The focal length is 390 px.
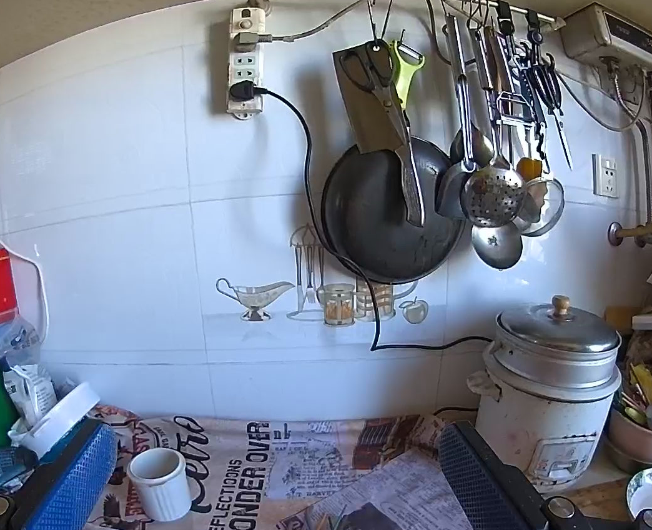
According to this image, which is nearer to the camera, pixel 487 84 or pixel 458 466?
pixel 458 466

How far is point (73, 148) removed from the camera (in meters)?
0.59

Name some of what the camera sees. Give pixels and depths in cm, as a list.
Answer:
- rice cooker (552, 389): 46.1 cm

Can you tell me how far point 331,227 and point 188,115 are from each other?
0.31 meters

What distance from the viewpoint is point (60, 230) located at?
0.61 m

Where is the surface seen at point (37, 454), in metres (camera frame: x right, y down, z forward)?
(-0.494, 0.315, 0.467)

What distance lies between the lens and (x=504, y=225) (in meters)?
0.60

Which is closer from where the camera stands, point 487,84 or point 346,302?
point 487,84

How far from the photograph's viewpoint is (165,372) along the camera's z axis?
0.67 metres

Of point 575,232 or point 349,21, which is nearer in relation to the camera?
point 349,21

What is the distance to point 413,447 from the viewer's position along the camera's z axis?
2.197ft

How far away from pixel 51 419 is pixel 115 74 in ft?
2.05

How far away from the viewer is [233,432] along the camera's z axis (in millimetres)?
668

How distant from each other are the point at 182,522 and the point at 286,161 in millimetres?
605

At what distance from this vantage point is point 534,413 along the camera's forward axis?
478 millimetres

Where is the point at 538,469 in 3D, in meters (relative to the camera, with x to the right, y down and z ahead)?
(0.343, 0.297, 0.471)

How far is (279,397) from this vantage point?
69.2 centimetres

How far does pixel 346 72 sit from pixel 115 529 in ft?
2.59
